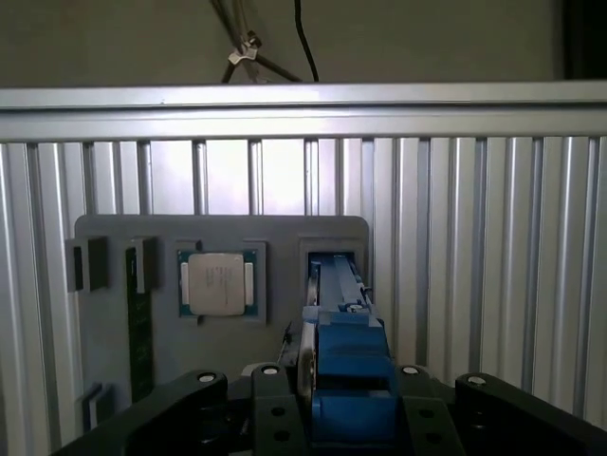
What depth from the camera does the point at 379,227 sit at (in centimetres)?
26.7

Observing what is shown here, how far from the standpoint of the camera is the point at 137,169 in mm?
264

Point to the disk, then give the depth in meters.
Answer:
[346, 381], 0.106 meters

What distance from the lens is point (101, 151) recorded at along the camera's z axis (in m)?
0.264

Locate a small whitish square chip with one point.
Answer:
[216, 283]

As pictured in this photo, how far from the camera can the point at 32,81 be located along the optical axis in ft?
3.439

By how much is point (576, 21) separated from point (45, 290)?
4.312ft

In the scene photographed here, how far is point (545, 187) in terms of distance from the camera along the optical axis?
10.49 inches

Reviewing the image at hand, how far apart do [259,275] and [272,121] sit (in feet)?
0.352

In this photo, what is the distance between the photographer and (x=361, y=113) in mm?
262

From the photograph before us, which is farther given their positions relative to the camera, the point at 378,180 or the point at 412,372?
the point at 378,180

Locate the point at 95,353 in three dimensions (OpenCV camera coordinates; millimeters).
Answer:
(-149, 86, 268)

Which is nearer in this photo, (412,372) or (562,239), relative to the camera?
(412,372)

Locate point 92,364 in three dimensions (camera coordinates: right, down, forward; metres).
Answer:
(-0.152, 0.094, 0.269)

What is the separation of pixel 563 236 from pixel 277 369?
0.253m

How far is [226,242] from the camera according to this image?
25.8cm

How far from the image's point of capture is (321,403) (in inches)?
3.85

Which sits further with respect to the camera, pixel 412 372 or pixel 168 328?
pixel 168 328

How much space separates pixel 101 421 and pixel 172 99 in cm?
22.7
